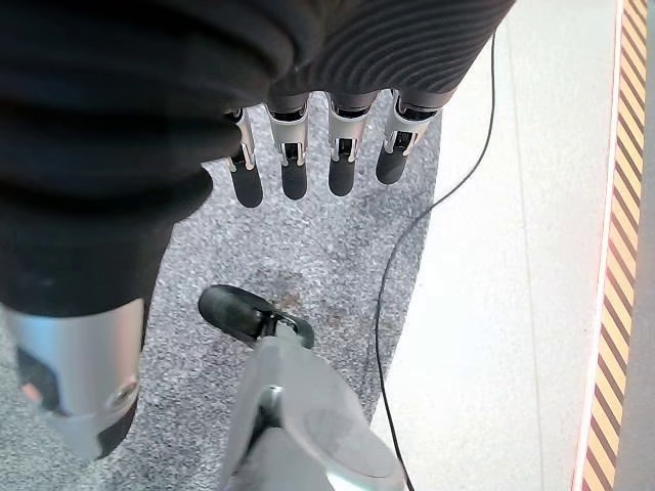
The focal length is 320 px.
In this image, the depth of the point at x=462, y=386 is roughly sixty-one centimetres.
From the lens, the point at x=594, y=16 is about eighty-two centimetres away.
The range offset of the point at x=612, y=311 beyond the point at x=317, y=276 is thirteen centimetres.
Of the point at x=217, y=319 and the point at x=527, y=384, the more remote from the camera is the point at x=527, y=384.
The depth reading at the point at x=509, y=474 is sixty-two centimetres.
